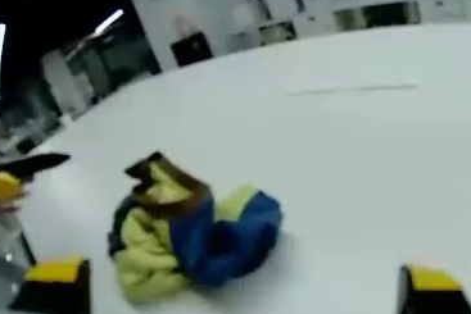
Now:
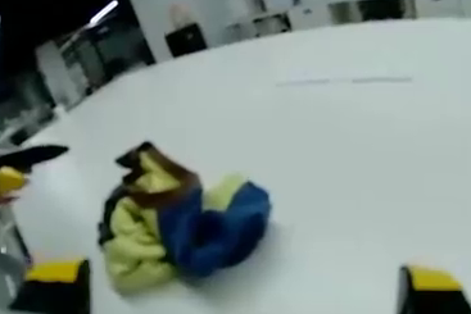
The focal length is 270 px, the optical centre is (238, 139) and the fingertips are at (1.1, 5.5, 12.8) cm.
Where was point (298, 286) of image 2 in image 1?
[309, 295]
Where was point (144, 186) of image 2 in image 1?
[154, 197]
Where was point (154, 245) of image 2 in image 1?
[166, 256]
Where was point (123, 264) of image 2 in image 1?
[135, 275]
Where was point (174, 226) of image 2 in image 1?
[186, 236]
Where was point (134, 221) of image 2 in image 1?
[145, 231]
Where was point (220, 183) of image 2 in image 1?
[231, 194]
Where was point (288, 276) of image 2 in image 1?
[297, 285]
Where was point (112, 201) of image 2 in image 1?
[122, 212]
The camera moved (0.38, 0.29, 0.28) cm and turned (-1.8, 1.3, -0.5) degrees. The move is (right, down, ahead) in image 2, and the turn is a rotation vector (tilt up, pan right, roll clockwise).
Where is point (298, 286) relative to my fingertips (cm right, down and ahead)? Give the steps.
Same point in image 1: (309, 295)
Lens distortion: too large to triangulate
Depth by eye ≈ 19.2 cm
Right of the camera ≈ 4.9 cm
Down from the camera ≈ 12.0 cm
From the fingertips = (right, down, depth) - fingertips = (4.9, 12.0, 19.2) - (1.1, 5.5, 12.8) = (3.8, 6.5, 6.4) cm
Between the fingers? no
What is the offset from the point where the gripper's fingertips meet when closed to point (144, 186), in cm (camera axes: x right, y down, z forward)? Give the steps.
Same point in image 1: (154, 197)
Lens distortion: small
Corrected for the turn = (154, 197) rotated by (1.8, -1.3, 0.5) degrees = (147, 188)
Shift in x = 147 - 144 = 3 px, too small to triangulate
Depth by eye ≈ 29.8 cm
Right of the camera ≈ -11.0 cm
Down from the camera ≈ 5.5 cm
From the fingertips = (right, down, depth) - fingertips = (-11.0, 5.5, 29.8) - (1.1, 5.5, 12.8) = (-12.1, 0.0, 17.0) cm
Between the fingers? no
